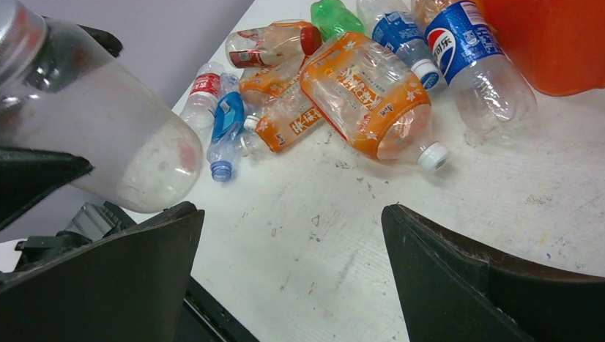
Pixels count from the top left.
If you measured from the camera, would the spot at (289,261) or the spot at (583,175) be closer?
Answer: The spot at (583,175)
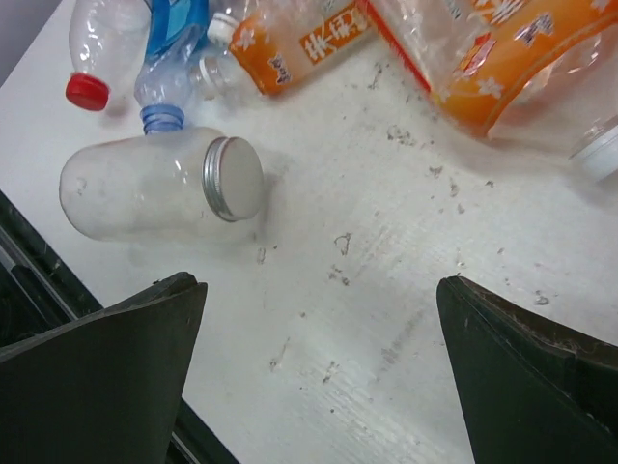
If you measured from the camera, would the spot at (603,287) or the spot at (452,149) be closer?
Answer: The spot at (603,287)
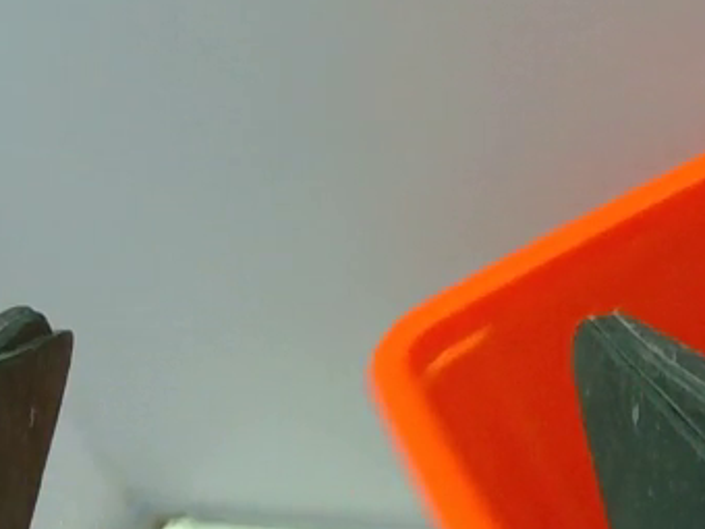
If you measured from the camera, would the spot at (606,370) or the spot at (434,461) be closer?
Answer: The spot at (606,370)
